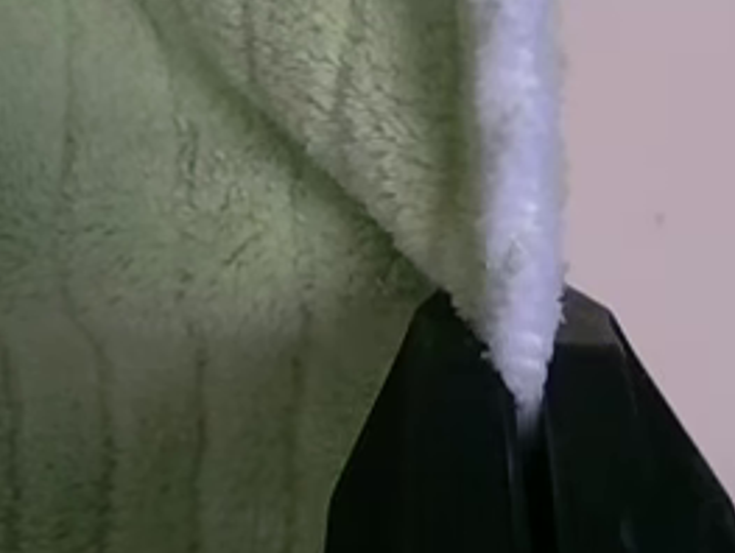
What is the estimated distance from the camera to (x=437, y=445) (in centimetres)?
11.2

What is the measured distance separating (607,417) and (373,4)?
0.222 ft

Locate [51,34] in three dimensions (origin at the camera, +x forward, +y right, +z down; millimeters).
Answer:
(173, -50, -38)

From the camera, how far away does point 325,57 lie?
0.155 m

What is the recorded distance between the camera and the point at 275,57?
159mm

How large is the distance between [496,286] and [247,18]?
0.198 feet

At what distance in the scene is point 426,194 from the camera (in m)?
0.148

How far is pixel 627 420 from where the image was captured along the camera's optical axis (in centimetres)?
11.8

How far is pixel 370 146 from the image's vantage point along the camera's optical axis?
15.1 centimetres

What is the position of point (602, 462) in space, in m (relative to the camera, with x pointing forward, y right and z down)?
(0.112, 0.024, 0.019)

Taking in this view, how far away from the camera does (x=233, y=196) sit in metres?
0.169

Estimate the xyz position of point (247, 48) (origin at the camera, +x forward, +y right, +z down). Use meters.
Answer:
(0.161, -0.018, -0.034)

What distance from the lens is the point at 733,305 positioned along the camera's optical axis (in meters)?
0.177

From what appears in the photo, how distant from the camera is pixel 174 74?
171 millimetres

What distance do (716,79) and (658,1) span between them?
0.016m
